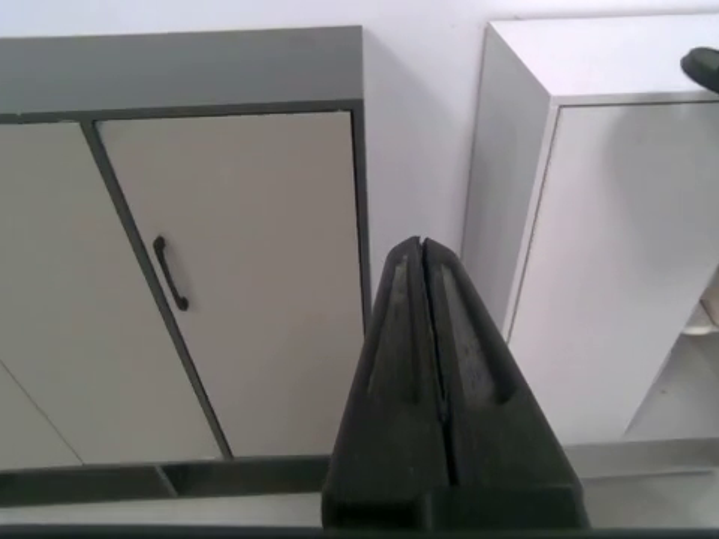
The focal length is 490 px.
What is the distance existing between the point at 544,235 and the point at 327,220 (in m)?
0.23

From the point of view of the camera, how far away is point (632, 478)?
2.815 feet

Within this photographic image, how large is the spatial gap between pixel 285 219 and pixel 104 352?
32.0 centimetres

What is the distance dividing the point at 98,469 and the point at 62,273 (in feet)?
1.46

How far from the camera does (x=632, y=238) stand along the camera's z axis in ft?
1.67

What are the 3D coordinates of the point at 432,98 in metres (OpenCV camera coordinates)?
(0.102, -0.237, 0.677)

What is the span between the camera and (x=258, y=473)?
90.3 cm

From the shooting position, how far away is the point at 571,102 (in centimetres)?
41.7

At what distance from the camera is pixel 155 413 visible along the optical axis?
71.8 cm

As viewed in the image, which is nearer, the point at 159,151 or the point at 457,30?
the point at 159,151

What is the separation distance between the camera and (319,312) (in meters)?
0.59

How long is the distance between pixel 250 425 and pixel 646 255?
23.03 inches

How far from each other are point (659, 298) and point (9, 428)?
0.92 meters

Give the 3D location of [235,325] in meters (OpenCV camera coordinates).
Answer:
(-0.149, 0.069, 0.603)

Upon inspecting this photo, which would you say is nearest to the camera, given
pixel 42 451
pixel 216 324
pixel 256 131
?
pixel 256 131

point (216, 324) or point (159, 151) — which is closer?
point (159, 151)

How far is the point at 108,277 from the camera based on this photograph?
1.815 ft

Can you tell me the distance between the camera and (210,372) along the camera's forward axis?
66.0cm

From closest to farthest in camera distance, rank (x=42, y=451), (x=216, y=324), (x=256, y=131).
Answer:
1. (x=256, y=131)
2. (x=216, y=324)
3. (x=42, y=451)

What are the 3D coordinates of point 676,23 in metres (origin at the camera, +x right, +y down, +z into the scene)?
(0.379, -0.295, 0.567)

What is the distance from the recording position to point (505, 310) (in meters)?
0.59

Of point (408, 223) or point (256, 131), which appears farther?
point (408, 223)

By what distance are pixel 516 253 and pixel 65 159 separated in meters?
0.46
